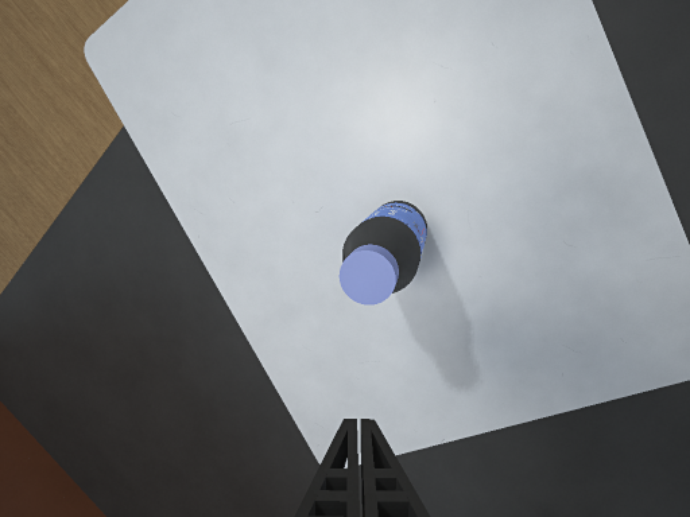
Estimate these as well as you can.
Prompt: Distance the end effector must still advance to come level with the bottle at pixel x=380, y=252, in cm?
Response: 10.9 cm

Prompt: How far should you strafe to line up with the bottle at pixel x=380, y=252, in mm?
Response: Right 13 mm

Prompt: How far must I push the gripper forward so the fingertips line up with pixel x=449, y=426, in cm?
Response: 21.5 cm

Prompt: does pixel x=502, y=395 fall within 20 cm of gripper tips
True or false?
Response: False

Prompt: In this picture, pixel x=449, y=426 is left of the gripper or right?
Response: Right

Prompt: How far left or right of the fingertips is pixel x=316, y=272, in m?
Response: Left 0.033 m

